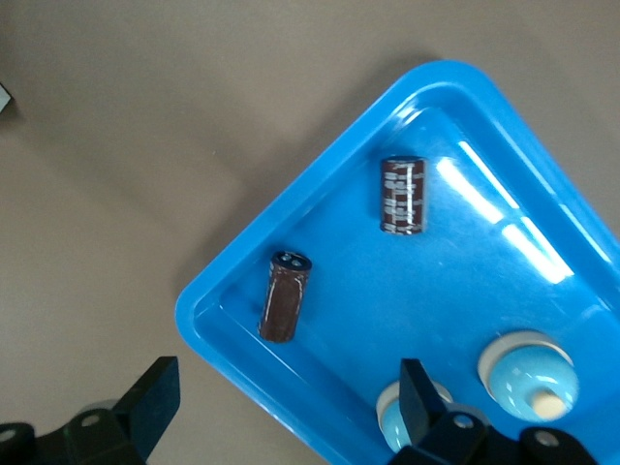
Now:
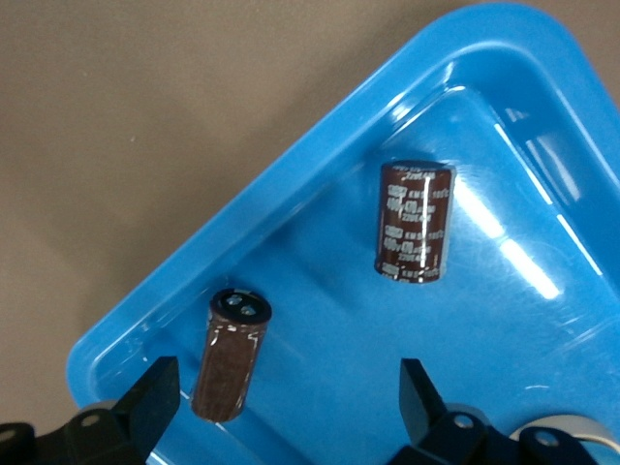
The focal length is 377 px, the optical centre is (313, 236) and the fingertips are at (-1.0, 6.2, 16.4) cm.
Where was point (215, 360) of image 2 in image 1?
[276, 298]
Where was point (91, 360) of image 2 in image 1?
[191, 306]
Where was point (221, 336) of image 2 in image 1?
[279, 279]
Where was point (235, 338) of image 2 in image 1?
[289, 281]
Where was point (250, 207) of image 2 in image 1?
[296, 194]
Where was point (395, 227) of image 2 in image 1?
[391, 199]
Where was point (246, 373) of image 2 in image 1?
[296, 307]
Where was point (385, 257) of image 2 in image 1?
[386, 219]
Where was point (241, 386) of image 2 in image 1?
[293, 316]
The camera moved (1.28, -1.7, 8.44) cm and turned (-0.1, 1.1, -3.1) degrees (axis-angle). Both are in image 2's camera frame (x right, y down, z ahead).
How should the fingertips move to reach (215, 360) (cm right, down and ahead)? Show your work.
Match in image 1: (276, 298)
Lens distortion: small
Without the rotation = (276, 298) rotated by (0.1, -1.1, 3.1) degrees = (265, 295)
Parallax in y = 295 - 360 = -65 px
Pixels from centre = 295 - 236 = 59 px
Depth = (focal length · move down - pixels from centre · move ahead) / parallax = (377 · (-1.7) - 59 · 8.44) / (-65) = (-640.9 - 497.96) / (-65) = -1138.86 / (-65) = 17.5 cm
Right of the camera = (x - centre x) · depth / focal length = (215 - 313) · 17.5 / 377 = -4.5 cm
Down from the camera = (y - centre y) · depth / focal length = (360 - 236) · 17.5 / 377 = 5.8 cm
Offset = (right, down, depth) - fingertips = (-4.5, 5.8, 17.5) - (-1.0, 6.2, 16.4) = (-3.5, -0.4, 1.1) cm
Would closing now pinch that exact spot? maybe
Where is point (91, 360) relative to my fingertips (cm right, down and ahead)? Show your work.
Match in image 1: (191, 306)
Lens distortion: small
Without the rotation = (191, 306) rotated by (0.1, -1.1, 3.1) degrees = (179, 299)
Parallax in x = 179 - 91 = 88 px
Pixels from centre = 179 - 313 = -134 px
Depth = (focal length · move right - pixels from centre · move ahead) / parallax = (377 · 1.28 - (-134) · 8.44) / 88 = (482.56 - (-1130.96)) / 88 = 1613.52 / 88 = 18.3 cm
Right of the camera = (x - centre x) · depth / focal length = (91 - 313) · 18.3 / 377 = -10.8 cm
Down from the camera = (y - centre y) · depth / focal length = (360 - 236) · 18.3 / 377 = 6.0 cm
Offset = (right, down, depth) - fingertips = (-10.8, 6.0, 18.3) - (-1.0, 6.2, 16.4) = (-9.8, -0.2, 1.9) cm
Would closing now pinch that exact spot? no
